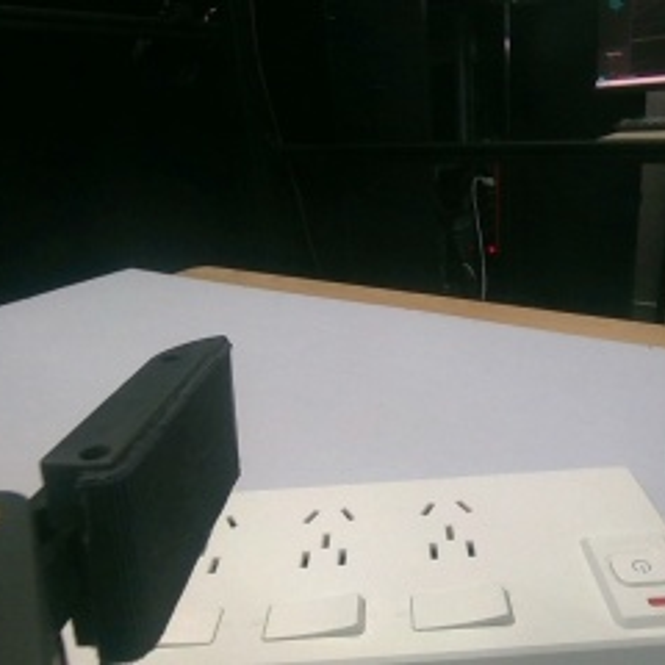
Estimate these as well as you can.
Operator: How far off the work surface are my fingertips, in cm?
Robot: 12.1
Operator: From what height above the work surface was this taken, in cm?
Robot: 16.7
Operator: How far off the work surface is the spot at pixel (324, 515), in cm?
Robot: 2.3
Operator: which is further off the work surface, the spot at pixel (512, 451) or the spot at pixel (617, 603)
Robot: spot at pixel (617, 603)
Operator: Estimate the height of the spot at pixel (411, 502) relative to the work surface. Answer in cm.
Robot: 2.3
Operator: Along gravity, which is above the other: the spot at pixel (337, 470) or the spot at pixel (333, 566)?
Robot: spot at pixel (333, 566)
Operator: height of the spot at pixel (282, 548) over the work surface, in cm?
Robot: 2.3
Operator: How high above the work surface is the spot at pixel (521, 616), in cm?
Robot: 2.3
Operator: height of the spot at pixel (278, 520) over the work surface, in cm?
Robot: 2.3
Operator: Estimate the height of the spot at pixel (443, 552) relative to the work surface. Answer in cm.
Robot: 2.3
